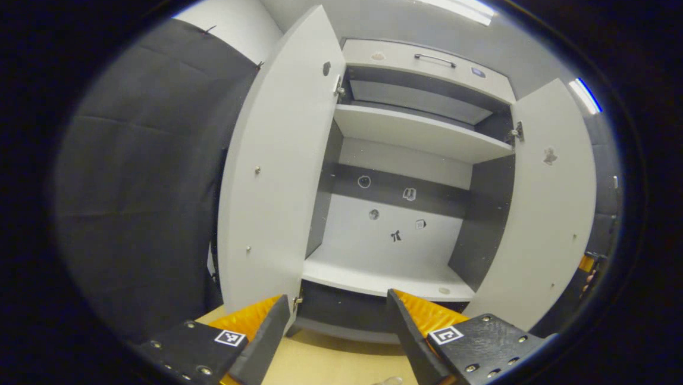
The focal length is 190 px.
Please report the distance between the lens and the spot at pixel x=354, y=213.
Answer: 66.9 centimetres
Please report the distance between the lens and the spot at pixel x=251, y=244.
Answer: 19.1 centimetres
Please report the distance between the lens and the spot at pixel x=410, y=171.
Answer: 64.6 centimetres
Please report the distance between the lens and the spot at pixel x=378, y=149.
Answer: 65.8 centimetres
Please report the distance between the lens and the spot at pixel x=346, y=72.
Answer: 45.2 centimetres
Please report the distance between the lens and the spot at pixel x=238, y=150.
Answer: 14.4 centimetres
